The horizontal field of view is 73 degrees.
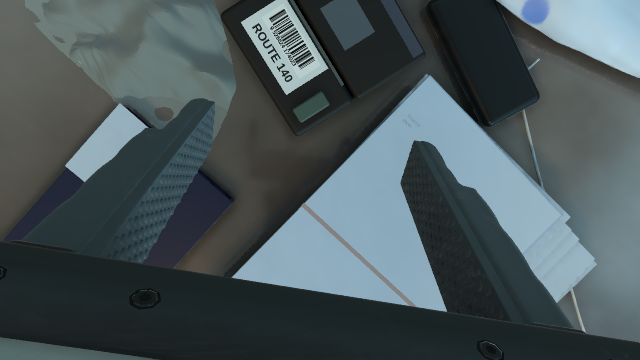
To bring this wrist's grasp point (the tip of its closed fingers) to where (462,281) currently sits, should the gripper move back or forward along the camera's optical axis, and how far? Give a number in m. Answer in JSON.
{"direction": "back", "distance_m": 0.080}

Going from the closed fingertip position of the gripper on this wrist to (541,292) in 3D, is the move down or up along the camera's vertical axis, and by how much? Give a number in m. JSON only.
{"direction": "down", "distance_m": 0.046}

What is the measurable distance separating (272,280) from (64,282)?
9.95 inches

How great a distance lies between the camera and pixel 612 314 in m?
0.369

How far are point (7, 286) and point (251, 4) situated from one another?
0.259 meters

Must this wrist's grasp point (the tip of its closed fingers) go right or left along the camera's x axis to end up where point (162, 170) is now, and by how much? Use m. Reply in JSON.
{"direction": "left", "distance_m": 0.044}

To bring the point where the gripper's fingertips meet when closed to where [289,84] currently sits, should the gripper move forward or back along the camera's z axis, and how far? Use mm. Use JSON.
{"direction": "forward", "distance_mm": 89}

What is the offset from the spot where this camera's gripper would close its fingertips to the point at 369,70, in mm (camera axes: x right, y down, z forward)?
(38, -58, 92)

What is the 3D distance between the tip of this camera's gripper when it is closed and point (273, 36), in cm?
11.9

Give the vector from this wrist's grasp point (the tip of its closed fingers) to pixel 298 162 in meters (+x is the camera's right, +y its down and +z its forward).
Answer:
(-0.013, 0.004, 0.128)

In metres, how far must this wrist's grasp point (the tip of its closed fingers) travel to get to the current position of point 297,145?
0.128

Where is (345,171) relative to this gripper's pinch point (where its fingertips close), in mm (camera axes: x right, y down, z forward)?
(22, 11, 102)

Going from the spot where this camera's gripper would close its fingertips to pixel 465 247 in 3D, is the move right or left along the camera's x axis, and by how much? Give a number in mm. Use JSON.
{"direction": "right", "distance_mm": 48}

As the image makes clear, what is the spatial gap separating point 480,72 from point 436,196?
0.636 feet

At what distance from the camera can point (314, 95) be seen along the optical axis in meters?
0.297

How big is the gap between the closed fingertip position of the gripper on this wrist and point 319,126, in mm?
128

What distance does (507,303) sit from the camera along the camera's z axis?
0.107 metres

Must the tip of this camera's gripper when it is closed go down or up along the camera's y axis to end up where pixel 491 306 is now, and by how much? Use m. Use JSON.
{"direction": "down", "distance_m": 0.049}

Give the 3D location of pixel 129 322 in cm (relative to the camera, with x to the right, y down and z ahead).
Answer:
(-2.8, 2.1, 6.5)

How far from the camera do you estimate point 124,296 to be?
0.069m
